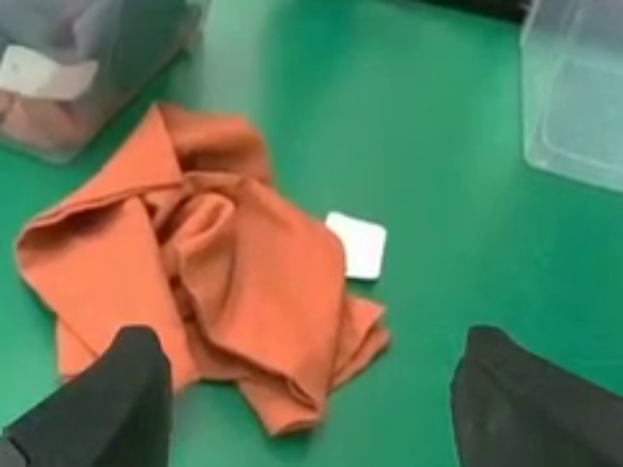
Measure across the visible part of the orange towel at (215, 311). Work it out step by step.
Physical size ≈ 16.7 cm
Opposite edges: (91, 179), (316, 419)
Size in pixels = √((316 - 91)² + (419 - 179)²) = 329 px
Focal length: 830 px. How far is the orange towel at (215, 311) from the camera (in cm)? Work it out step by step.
Distance = focal length × physical size / size in pixels = 830 × 16.7 / 329 = 42.1 cm
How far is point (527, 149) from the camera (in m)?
0.57
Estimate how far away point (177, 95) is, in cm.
56.9
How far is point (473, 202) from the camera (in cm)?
53.4
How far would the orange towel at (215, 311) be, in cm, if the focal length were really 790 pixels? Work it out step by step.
Distance = focal length × physical size / size in pixels = 790 × 16.7 / 329 = 40.1 cm
